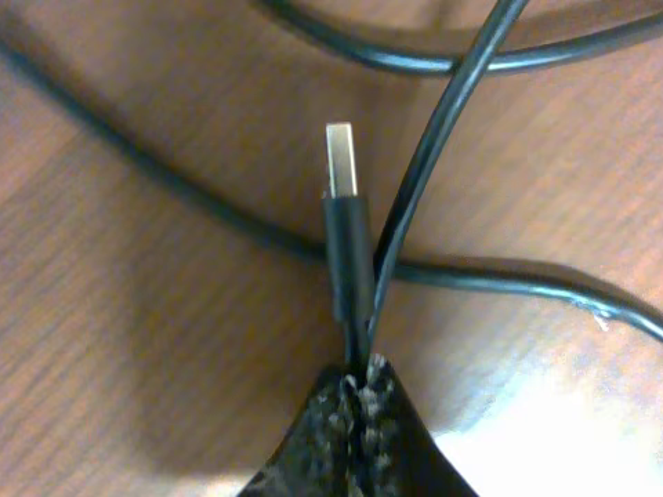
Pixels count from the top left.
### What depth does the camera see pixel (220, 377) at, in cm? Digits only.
10.4

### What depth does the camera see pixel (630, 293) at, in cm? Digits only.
10.0

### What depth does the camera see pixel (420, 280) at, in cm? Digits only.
9.9

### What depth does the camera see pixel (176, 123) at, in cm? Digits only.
10.1

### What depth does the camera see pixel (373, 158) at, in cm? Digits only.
10.0

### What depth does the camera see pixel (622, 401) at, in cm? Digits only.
10.0

